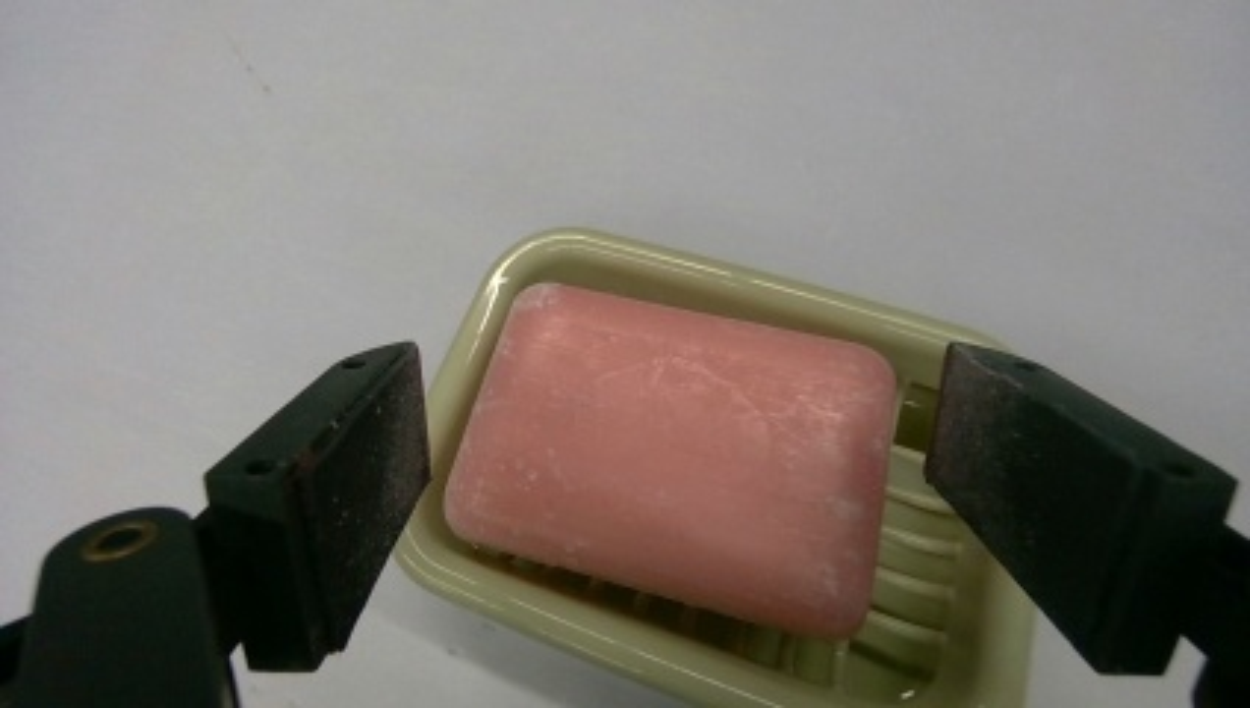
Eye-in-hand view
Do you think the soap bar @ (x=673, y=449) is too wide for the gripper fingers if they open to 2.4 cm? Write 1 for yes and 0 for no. 1
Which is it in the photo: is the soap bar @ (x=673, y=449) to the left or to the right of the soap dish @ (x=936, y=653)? left
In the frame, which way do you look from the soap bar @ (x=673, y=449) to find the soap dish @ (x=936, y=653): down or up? down
